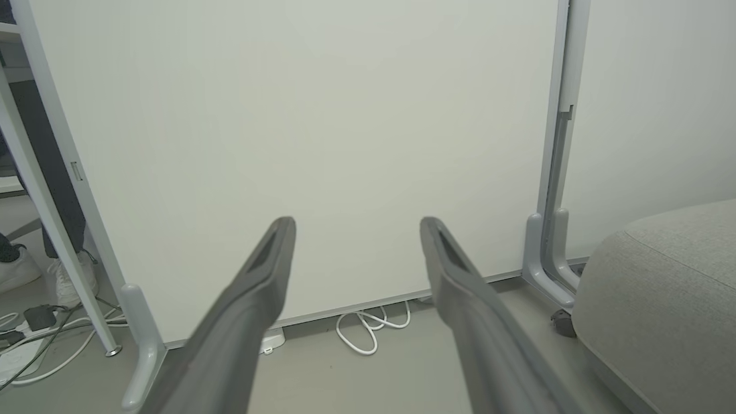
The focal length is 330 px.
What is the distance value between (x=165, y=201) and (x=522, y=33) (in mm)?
803

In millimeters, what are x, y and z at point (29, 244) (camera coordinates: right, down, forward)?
(-1495, 168, 1373)

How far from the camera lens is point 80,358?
83.0 cm

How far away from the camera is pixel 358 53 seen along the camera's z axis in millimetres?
615

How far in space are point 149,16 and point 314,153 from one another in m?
0.361

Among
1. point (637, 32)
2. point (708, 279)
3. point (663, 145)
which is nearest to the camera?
point (708, 279)

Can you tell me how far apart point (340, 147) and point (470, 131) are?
29.1cm

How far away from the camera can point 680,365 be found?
0.419m

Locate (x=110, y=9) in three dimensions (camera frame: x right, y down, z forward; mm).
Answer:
(-424, -328, 513)

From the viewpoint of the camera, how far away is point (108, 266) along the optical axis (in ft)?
2.178

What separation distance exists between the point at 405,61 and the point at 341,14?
14.7 cm

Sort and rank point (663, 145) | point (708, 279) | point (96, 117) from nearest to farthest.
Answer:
1. point (708, 279)
2. point (96, 117)
3. point (663, 145)

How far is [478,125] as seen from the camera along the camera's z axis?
717 mm

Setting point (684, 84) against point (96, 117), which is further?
point (684, 84)

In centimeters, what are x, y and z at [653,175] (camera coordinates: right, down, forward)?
(78.8, -8.8, 87.3)

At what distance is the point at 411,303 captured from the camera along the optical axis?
0.928m

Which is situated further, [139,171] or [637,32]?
[637,32]

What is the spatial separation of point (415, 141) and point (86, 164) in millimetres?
639

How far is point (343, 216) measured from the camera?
72.8 cm

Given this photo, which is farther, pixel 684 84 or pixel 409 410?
pixel 684 84

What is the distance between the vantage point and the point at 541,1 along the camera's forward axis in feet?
2.121

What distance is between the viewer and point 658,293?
44.9 centimetres

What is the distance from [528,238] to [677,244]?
393mm
